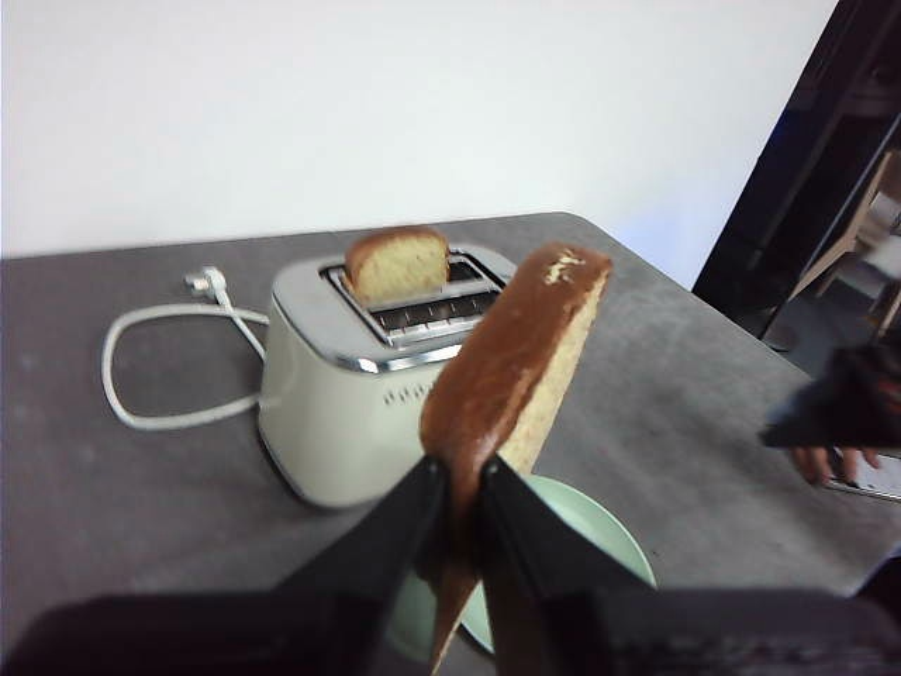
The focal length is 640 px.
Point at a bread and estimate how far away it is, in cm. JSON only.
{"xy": [396, 264], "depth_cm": 54.5}
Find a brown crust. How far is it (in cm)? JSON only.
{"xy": [361, 249], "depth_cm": 52.3}
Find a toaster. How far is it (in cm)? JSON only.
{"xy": [352, 369], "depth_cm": 45.6}
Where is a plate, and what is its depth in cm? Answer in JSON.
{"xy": [583, 514], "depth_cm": 61.2}
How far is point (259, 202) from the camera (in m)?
0.893
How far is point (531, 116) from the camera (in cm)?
109.0
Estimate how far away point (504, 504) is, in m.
0.104
